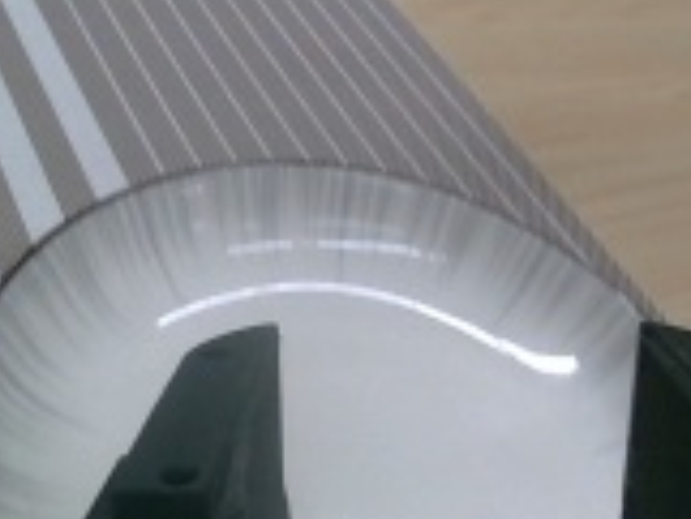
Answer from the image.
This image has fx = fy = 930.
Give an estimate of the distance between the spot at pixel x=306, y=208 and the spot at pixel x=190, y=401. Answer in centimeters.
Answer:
18.0 cm
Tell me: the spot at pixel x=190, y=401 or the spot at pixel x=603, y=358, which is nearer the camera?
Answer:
The spot at pixel x=190, y=401
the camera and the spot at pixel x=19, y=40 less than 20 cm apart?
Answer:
Nope
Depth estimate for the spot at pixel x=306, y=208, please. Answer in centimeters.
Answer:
26.2 cm
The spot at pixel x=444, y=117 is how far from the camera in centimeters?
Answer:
36.1 cm
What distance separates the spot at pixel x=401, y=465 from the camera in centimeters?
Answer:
23.7 cm
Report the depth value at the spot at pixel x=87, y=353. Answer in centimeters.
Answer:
22.4 cm
